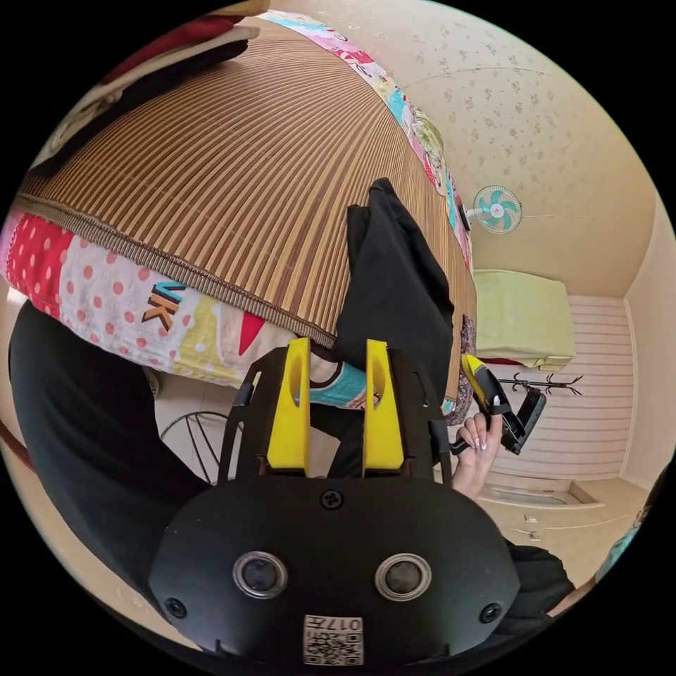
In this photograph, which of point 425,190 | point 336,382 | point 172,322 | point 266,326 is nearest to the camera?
point 172,322

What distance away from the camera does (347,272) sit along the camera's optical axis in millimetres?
222

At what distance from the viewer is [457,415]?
0.80 m

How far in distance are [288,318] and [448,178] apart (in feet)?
5.07

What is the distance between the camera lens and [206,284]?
4.45 inches

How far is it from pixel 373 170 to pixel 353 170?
0.267ft

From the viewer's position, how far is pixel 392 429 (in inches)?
2.82

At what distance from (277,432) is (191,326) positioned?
0.10 meters

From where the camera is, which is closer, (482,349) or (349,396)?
(349,396)

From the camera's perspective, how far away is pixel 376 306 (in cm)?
23.7

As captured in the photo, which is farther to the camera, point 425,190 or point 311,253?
point 425,190

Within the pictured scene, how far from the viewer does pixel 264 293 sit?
0.479ft

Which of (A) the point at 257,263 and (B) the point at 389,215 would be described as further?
(B) the point at 389,215

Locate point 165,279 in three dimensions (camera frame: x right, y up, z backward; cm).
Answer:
(-11.3, 4.2, -9.5)

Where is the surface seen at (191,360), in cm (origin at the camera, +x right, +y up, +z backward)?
(-11.5, -1.3, -13.0)

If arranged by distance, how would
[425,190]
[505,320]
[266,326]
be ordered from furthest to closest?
[505,320] → [425,190] → [266,326]

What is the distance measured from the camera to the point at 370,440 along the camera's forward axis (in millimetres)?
68

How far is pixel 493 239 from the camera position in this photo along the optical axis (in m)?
1.38

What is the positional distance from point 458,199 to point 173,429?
208.3cm

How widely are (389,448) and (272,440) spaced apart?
0.04 metres

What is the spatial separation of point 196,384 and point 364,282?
0.73 m

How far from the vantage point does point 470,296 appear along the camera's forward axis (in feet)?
3.30

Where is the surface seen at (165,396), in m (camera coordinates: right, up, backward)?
(-0.618, -0.186, -0.532)
